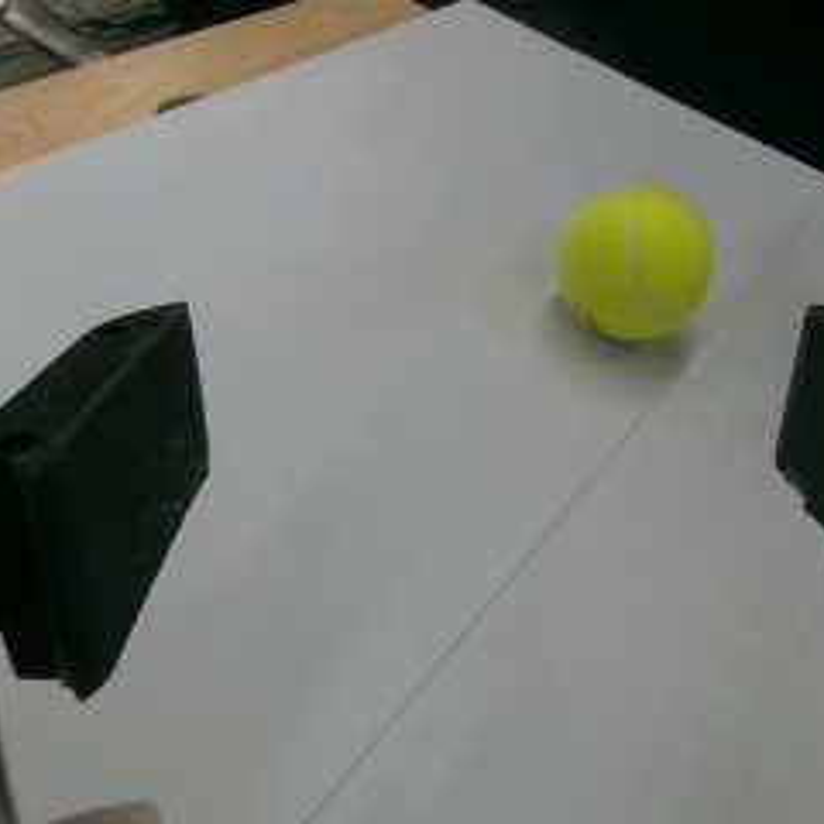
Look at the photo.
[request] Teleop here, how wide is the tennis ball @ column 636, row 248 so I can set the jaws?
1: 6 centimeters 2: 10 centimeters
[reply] 1: 6 centimeters
